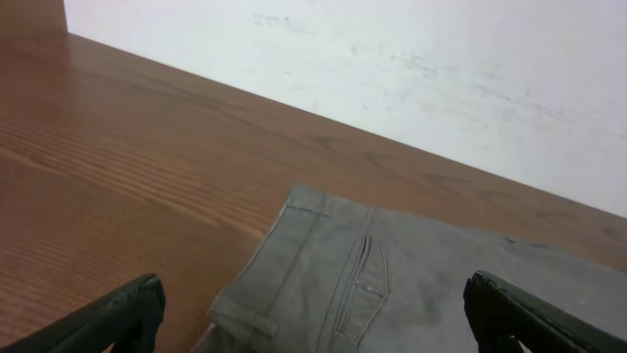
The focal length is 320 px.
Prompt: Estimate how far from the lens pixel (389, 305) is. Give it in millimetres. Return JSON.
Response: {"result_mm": 294}

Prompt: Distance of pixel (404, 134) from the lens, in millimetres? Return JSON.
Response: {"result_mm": 603}

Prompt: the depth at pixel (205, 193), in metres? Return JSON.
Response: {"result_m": 0.351}

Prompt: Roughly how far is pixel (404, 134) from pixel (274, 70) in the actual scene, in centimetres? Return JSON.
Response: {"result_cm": 26.9}

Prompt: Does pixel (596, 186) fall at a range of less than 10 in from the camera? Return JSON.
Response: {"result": false}

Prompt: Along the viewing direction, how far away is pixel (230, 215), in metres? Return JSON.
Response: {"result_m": 0.335}

